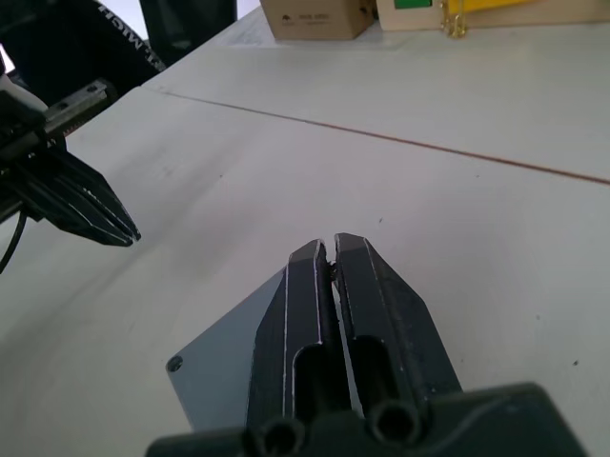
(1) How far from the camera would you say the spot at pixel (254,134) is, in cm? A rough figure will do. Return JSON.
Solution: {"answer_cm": 38}
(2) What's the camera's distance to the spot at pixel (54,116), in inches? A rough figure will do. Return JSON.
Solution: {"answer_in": 8}
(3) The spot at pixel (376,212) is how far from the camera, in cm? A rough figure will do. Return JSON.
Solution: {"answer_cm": 26}
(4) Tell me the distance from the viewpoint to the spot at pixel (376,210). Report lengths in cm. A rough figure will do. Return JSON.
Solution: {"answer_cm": 26}
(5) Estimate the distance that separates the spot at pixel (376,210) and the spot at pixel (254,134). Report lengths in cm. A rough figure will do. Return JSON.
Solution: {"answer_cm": 18}
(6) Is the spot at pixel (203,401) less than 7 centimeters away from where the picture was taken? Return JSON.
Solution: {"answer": false}
